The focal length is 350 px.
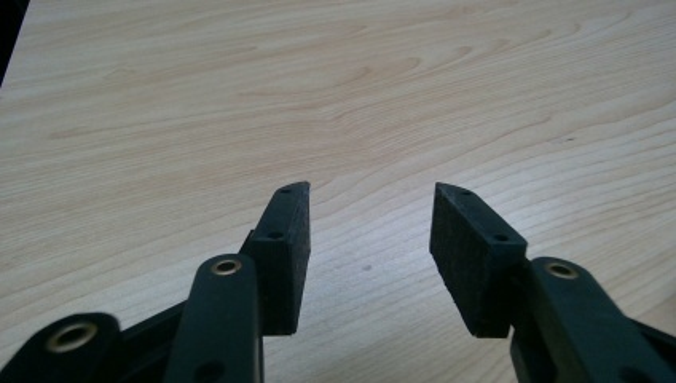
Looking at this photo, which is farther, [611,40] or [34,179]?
[611,40]

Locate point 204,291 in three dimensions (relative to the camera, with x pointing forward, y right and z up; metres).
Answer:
(0.062, -0.024, -0.018)

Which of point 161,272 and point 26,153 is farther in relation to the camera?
point 26,153

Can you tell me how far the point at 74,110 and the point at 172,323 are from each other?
0.230 meters

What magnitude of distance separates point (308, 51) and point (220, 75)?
0.071 meters

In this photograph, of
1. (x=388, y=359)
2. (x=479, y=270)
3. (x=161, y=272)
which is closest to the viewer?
(x=479, y=270)

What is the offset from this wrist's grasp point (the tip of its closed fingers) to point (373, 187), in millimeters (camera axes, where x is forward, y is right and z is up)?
(81, 10, 4)

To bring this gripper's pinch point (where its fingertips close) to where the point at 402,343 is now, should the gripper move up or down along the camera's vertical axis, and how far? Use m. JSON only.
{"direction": "down", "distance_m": 0.061}

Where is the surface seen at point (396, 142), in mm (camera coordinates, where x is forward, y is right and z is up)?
(215, 36, 30)

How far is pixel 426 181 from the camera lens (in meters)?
0.196

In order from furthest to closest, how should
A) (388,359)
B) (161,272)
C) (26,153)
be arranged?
(26,153), (161,272), (388,359)

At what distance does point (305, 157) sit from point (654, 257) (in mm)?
186

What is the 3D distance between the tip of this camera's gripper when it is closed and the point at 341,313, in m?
0.064

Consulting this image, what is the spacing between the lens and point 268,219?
8.3 cm

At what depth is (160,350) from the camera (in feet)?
0.206

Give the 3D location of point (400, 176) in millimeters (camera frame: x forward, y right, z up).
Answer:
(198, 36, 9)

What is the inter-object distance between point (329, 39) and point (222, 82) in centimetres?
9.9

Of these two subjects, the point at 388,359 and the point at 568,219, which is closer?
the point at 388,359

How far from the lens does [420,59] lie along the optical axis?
0.272 metres

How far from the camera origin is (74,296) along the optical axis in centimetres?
15.3

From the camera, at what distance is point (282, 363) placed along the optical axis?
0.138 m

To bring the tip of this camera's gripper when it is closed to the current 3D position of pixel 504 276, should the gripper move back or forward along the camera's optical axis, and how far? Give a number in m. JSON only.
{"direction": "back", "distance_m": 0.038}

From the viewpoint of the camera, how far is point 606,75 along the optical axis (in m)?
0.263

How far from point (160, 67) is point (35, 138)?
0.093 metres

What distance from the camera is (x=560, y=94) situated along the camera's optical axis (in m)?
0.247

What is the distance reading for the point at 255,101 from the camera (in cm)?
23.7

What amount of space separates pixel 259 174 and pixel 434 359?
12.8 centimetres
